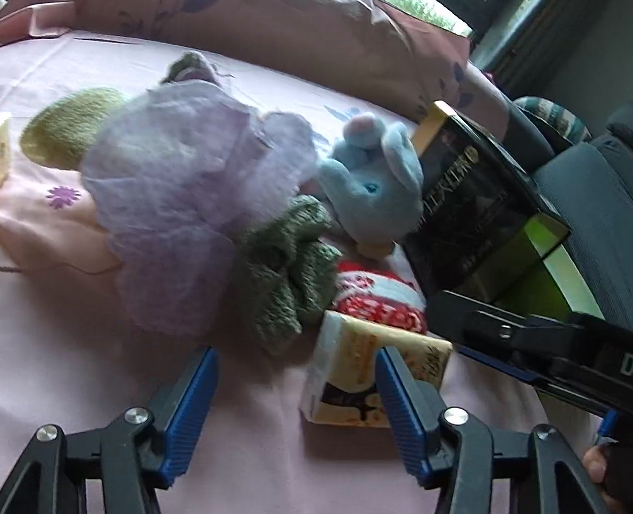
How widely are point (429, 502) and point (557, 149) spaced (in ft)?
4.029

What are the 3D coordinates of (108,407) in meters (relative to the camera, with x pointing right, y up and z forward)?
(-0.089, -0.064, 0.108)

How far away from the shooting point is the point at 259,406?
14.3 centimetres

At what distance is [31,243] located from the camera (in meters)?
0.131

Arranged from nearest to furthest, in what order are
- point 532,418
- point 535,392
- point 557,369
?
1. point 557,369
2. point 532,418
3. point 535,392

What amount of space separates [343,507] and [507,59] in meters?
1.509

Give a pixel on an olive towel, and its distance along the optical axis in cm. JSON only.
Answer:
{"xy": [72, 129], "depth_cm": 11.2}

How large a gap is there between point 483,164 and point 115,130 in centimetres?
23.2

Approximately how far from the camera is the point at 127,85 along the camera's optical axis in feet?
0.871

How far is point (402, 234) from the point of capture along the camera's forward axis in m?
0.233

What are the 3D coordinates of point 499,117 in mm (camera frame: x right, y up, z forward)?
(473, 363, 693)

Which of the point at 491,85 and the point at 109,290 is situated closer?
the point at 109,290

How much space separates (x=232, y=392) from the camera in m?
0.142

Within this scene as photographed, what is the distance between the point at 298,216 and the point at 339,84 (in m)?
0.488

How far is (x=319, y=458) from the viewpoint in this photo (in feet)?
0.448

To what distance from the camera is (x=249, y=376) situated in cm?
15.1

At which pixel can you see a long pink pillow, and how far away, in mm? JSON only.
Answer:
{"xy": [247, 12], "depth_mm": 422}

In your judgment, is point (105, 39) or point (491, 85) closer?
point (105, 39)

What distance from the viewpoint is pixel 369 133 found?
0.221 meters
